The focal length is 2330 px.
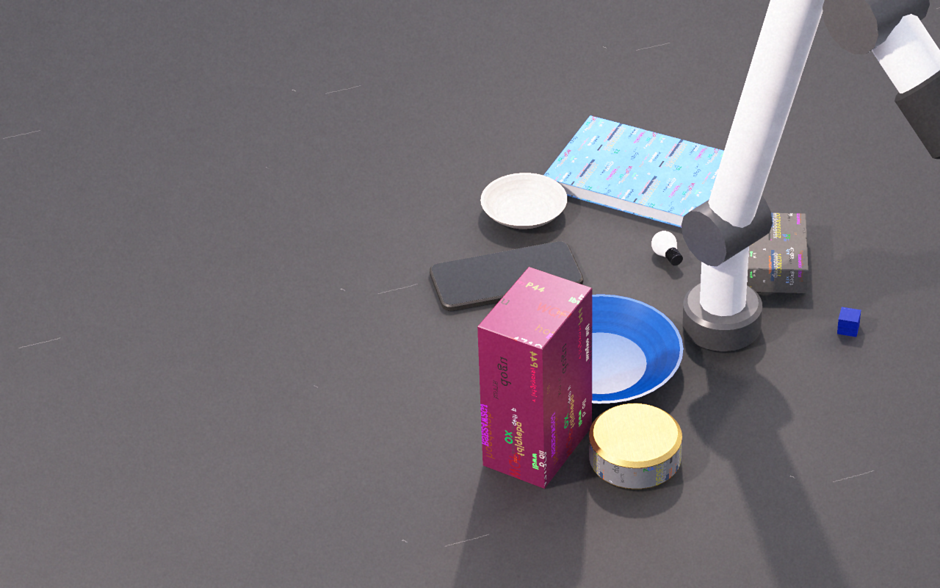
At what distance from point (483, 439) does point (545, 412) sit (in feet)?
0.282

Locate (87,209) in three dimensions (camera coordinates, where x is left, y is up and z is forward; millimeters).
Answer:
(405, 90, 2467)

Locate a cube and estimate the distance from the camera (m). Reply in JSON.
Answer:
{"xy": [849, 322], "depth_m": 2.262}

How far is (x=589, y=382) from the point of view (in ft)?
7.027

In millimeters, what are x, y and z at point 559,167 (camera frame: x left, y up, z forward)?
(-95, 134, 2470)

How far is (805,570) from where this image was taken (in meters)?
2.036

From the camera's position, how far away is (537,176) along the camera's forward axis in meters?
2.455

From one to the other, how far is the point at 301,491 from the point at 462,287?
0.314 meters

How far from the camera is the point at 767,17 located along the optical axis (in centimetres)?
199.9

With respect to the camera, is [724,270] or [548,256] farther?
[548,256]

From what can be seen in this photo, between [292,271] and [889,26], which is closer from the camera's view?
[889,26]

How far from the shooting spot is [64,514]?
2.118m

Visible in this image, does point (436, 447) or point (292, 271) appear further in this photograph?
point (292, 271)

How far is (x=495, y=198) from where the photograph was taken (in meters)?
2.444

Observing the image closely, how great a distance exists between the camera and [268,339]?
2.296 m

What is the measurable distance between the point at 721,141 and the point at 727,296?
338mm

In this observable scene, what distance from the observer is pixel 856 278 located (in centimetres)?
233.9

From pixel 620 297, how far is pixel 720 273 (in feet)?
0.395
